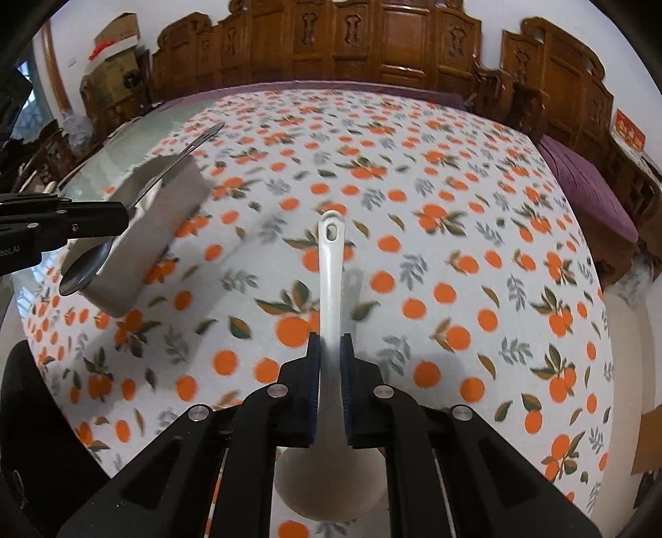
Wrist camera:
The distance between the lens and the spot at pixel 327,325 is 131mm.
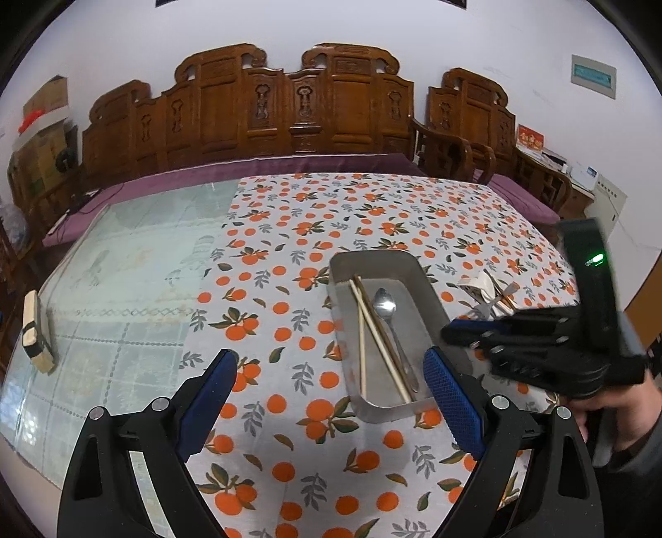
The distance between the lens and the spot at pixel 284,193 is 584mm.
